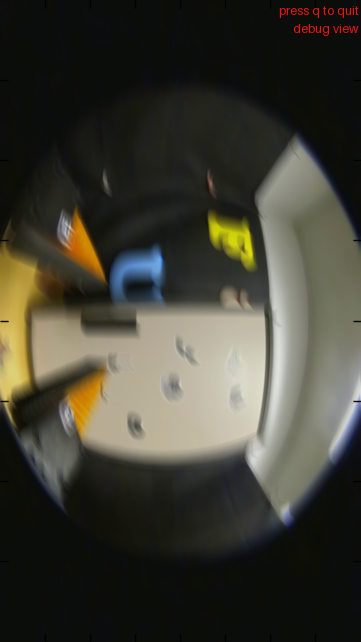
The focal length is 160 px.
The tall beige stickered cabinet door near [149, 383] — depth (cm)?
roughly 31.9 centimeters
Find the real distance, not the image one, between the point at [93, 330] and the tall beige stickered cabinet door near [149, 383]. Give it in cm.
roughly 18.2 centimeters
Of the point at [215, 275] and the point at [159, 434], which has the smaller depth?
the point at [159, 434]
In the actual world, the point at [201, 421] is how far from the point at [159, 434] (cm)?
roughly 11.2 centimeters
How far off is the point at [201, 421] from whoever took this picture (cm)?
roughly 31.5 centimeters
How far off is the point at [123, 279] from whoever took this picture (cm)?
roughly 78.2 centimeters
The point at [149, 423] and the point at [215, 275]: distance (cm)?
roughly 77.2 centimeters
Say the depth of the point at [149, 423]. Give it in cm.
roughly 30.7 centimeters
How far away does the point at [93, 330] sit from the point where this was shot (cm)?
roughly 32.0 centimeters
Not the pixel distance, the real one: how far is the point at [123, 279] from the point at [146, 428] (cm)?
roughly 69.7 centimeters
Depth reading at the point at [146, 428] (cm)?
roughly 30.5 centimeters
